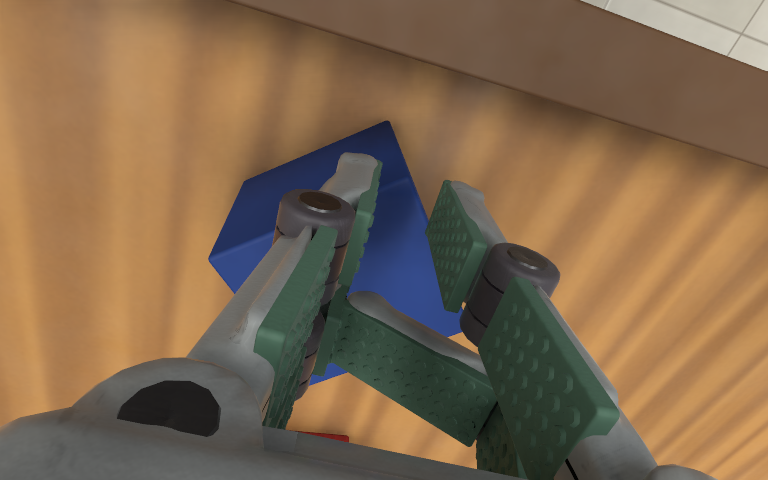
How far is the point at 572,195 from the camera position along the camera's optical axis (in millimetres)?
265

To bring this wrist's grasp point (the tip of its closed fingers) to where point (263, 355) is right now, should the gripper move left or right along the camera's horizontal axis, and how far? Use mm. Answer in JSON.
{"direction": "left", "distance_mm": 17}

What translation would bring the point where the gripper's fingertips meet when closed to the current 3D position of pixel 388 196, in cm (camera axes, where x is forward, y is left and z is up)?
(3.5, 0.1, 2.4)

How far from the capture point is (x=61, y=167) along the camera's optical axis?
0.740ft

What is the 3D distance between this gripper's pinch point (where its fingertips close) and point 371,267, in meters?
0.053

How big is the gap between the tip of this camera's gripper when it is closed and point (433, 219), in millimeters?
21

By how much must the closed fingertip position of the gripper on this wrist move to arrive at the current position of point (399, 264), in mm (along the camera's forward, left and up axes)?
(53, -4, -4)

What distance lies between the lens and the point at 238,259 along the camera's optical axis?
0.173 m

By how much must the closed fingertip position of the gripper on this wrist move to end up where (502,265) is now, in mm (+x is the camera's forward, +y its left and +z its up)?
(-41, -23, 1)

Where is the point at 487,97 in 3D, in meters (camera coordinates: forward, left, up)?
(0.227, -0.056, 0.077)

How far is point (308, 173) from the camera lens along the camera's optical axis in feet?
0.676

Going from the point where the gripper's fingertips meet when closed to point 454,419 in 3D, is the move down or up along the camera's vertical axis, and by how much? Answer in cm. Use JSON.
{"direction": "down", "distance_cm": 3.8}

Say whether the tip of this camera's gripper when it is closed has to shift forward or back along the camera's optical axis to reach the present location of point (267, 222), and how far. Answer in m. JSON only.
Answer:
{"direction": "forward", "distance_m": 0.048}

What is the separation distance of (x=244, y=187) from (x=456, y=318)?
0.432 feet

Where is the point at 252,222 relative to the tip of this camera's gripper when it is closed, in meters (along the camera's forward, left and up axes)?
(0.054, 0.060, 0.014)

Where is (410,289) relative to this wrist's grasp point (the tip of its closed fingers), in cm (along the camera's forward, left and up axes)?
(6.1, -1.0, -1.6)

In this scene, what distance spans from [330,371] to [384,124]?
131mm

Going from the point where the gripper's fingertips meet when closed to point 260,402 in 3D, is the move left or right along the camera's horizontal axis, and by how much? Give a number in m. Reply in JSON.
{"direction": "left", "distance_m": 0.017}

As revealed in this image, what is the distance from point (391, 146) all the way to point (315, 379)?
0.123 m

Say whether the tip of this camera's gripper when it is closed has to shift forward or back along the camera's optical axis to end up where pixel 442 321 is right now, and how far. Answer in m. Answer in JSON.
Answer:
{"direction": "forward", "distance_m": 0.073}
